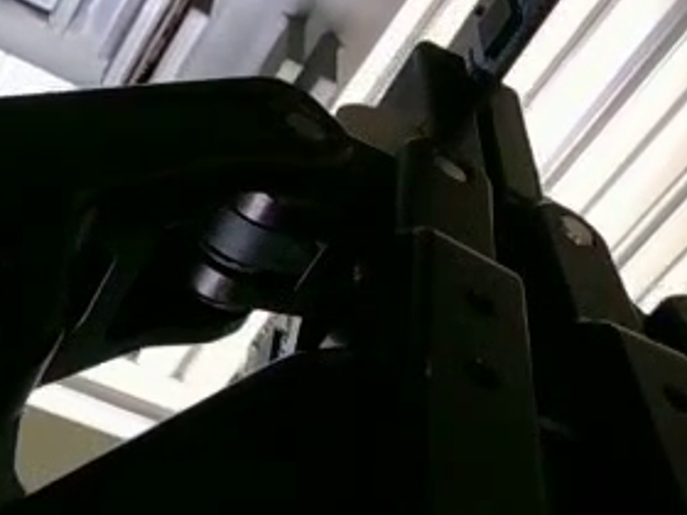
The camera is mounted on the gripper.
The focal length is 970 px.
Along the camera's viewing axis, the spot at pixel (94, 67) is 26.2 cm out.
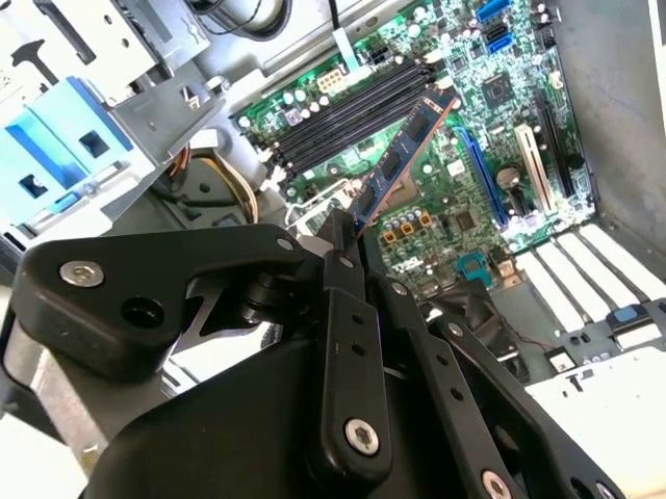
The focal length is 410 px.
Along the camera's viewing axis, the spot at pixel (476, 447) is 6.9 cm out.
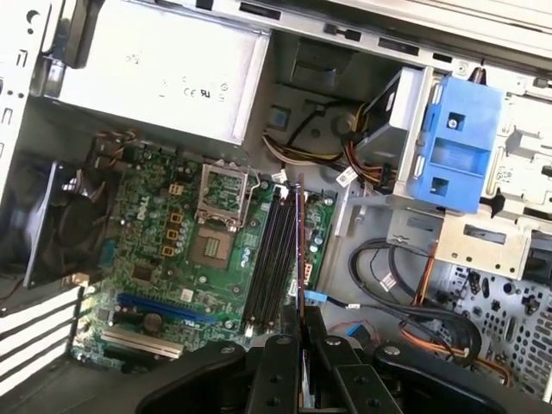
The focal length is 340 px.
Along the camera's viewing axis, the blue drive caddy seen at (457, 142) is 21.7 cm out.
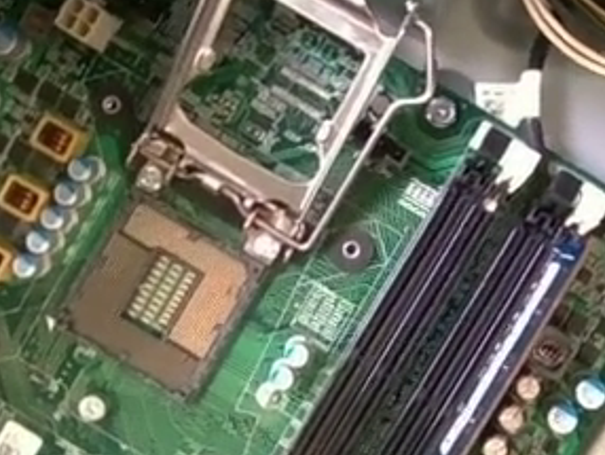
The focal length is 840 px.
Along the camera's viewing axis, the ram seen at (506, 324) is 21.3 cm out.
